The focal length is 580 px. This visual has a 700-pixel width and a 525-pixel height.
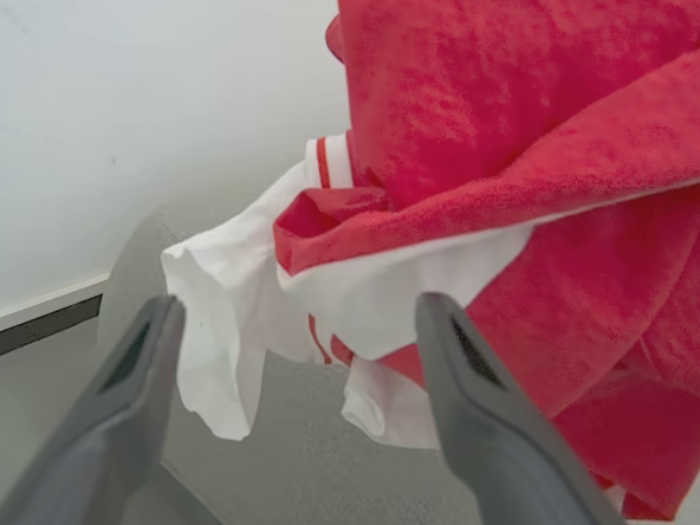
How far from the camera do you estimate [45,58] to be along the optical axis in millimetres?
516

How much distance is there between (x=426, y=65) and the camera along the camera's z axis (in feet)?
0.456

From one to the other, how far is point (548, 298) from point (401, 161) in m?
0.047

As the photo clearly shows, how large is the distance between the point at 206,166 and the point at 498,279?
64.3 centimetres

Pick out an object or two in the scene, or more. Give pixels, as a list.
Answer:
- clothing [591, 111]

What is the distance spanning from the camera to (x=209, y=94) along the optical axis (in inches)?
26.95

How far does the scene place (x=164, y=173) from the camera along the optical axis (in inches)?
27.14

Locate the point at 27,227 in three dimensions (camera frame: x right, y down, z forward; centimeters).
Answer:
(-34.5, -3.8, 58.5)

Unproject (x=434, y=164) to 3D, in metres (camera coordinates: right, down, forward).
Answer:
(0.020, -0.023, 0.139)

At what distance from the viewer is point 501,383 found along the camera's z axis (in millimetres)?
84

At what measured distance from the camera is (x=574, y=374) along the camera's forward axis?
0.471ft

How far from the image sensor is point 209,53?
0.654m

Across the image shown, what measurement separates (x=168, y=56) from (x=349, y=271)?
565mm

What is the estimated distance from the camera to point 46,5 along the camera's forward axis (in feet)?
1.619
